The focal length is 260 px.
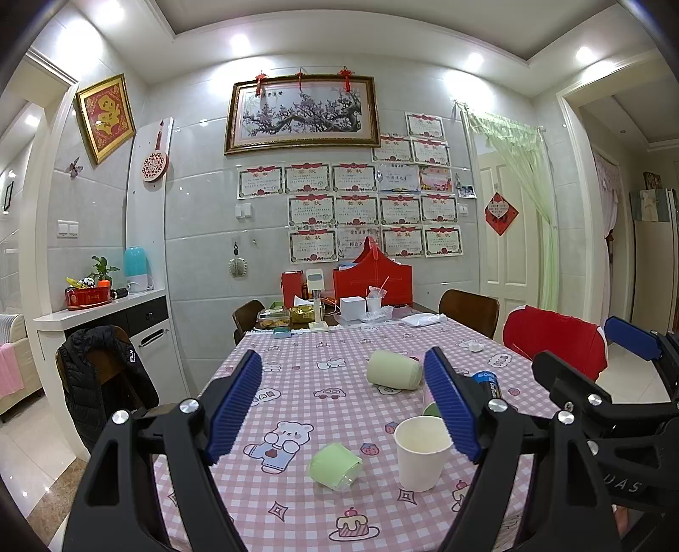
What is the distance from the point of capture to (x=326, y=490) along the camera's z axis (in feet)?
0.85

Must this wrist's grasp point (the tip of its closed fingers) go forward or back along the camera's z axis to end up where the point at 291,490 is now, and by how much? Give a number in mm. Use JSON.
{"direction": "forward", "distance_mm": 128}

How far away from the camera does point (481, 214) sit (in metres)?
1.60

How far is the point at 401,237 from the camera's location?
155.0cm

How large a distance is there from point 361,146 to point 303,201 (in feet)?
1.65

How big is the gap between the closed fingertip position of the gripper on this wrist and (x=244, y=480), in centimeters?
30.3

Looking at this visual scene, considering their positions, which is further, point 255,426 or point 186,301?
point 186,301

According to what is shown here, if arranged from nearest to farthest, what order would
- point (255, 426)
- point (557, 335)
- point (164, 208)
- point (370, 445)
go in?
1. point (370, 445)
2. point (255, 426)
3. point (557, 335)
4. point (164, 208)

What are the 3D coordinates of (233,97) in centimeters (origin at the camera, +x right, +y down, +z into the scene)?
(-72.1, -124.7, 131.3)

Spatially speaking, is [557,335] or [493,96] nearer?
[557,335]

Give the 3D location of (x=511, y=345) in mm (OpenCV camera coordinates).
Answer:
(627, 226, 802)

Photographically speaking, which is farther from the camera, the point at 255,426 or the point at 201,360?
the point at 201,360

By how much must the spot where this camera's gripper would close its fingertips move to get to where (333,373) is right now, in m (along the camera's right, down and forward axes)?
(-0.020, 0.187, 0.497)

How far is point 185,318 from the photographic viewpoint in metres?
1.45

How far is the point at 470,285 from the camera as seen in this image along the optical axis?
64.60 inches

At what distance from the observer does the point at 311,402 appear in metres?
0.49

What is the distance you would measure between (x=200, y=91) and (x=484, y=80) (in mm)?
2314

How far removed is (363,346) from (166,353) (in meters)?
1.28

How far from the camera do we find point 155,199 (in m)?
1.31

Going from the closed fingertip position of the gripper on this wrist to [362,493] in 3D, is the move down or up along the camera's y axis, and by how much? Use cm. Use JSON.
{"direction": "down", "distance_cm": 23.0}

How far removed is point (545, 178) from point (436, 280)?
149.0cm

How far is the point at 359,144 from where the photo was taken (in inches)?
56.73

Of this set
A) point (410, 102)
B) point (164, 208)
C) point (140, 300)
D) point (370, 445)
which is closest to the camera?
point (370, 445)

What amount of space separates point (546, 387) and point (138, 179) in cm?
203.1

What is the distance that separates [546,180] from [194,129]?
9.180 ft

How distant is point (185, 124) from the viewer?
4.286 feet

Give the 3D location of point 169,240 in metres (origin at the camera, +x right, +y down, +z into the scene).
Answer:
(-1.091, -0.275, 1.388)
